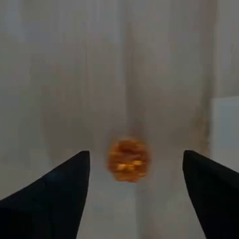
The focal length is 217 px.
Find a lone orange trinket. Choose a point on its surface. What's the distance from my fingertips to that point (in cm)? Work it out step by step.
Where the fingertips would meet: at (137, 157), depth: about 10.9 cm
Lone orange trinket: at (128, 159), depth: about 11.4 cm
Forward = object depth - fingertip depth = 11.4 - 10.9 = 0.5 cm
Right of the fingertips: about -0.4 cm
Down from the fingertips: about 0.2 cm
Distance = sqrt(forward^2 + right^2 + down^2) = sqrt(0.5^2 + (-0.4)^2 + 0.2^2) = 0.7 cm
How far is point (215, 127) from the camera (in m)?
0.114
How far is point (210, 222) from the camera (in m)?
0.081
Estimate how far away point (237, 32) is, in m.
0.103
